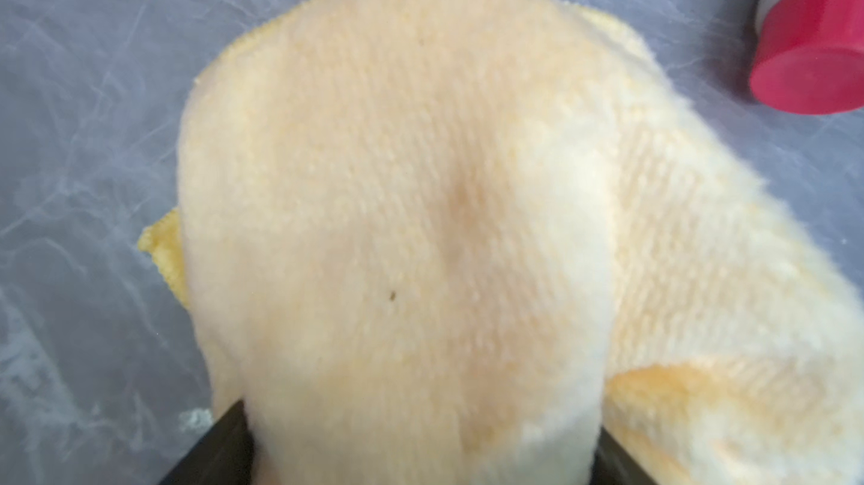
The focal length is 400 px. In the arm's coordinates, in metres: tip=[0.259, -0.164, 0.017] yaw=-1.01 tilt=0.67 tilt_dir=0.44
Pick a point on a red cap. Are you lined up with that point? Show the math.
Red cap: pixel (834, 33)
Spot straight below the gripper: (408, 412)
Offset right in the image ~ 0.100 m
Offset up in the image ~ 0.085 m
Image right, in the arm's axes = (cos(yaw), sin(yaw)) = (cos(-1.01), sin(-1.01)) = (0.532, -0.847)
Image up, in the arm's axes = (-sin(yaw), cos(yaw)) = (0.847, 0.532)
Move = offset right * image right + offset up * image up = 0.100 * (0.532, -0.847) + 0.085 * (0.847, 0.532) = (0.125, -0.039) m
Goal = tip + move = (0.259, -0.164) + (0.125, -0.039) = (0.384, -0.203) m
Length of the move = sqrt(0.125**2 + (-0.039)**2) = 0.131 m
Lined up (within 0.02 m)? 0.131 >= 0.02, so no
